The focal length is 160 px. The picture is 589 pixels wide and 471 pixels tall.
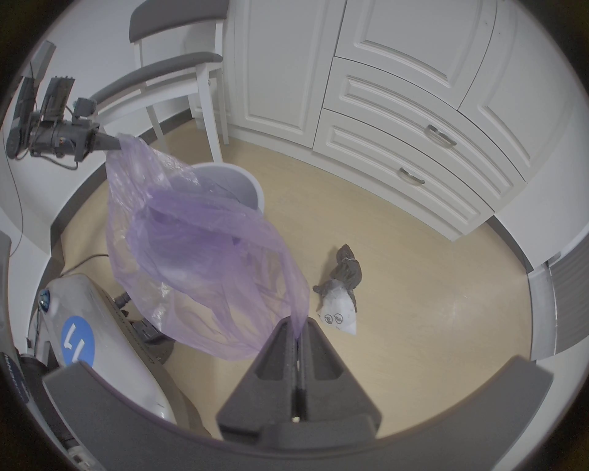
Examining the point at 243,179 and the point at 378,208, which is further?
the point at 378,208

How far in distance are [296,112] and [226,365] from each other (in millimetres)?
824

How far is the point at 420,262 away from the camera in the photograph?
0.498 metres

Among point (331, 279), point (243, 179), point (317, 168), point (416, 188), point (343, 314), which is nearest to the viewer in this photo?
point (243, 179)

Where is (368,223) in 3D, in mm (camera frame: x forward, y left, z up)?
(559, -277, 48)

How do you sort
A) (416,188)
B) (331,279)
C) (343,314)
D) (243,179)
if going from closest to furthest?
1. (243,179)
2. (343,314)
3. (331,279)
4. (416,188)

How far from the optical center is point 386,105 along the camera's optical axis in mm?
357

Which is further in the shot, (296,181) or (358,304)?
(296,181)

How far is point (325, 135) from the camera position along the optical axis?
0.541 m

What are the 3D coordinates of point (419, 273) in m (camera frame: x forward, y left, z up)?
(0.474, -0.450, -0.135)

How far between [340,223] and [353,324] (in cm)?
33.4

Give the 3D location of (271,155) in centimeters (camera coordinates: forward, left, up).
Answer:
(70.4, 10.7, 38.6)

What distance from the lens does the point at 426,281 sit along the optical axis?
460mm

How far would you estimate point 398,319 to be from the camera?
1.276 ft

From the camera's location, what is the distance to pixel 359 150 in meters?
0.522

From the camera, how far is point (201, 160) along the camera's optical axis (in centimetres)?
63.8

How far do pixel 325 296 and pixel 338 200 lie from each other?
375mm

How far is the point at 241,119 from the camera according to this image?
0.629m

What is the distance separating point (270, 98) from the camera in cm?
50.6

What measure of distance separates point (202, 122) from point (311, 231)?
94.1 cm

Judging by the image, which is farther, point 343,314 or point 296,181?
point 296,181

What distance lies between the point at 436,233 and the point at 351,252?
0.555m

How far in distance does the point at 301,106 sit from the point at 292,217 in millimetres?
421
